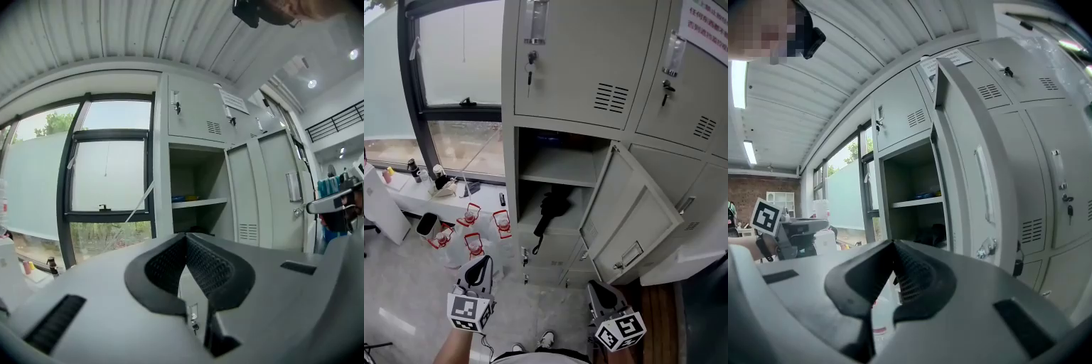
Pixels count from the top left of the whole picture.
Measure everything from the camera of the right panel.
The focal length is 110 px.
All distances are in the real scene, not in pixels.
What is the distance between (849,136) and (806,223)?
2198 millimetres

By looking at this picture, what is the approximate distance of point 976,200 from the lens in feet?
0.508

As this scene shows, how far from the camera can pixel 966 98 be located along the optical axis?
0.099 m

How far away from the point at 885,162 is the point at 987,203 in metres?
0.449

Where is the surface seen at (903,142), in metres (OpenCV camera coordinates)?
(-0.025, -0.156, 0.411)

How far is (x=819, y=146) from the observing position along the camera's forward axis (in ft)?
6.392

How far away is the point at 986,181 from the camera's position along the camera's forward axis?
11.4cm

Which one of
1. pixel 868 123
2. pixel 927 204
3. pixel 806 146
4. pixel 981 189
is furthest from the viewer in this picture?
pixel 806 146

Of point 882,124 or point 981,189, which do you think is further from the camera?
point 882,124

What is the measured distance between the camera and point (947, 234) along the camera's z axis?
30.8 centimetres

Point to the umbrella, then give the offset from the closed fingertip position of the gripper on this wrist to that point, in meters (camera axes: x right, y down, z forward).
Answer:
(936,233), offset (0.136, 0.166, 0.333)

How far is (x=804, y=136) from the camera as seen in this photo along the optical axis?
1.664 metres

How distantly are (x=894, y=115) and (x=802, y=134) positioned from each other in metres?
2.659

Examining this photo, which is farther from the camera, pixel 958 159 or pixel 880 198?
pixel 880 198

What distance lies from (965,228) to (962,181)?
8.7cm

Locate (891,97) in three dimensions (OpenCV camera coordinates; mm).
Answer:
(-85, -438, 464)

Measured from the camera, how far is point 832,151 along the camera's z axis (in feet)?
7.130

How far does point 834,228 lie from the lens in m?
1.889
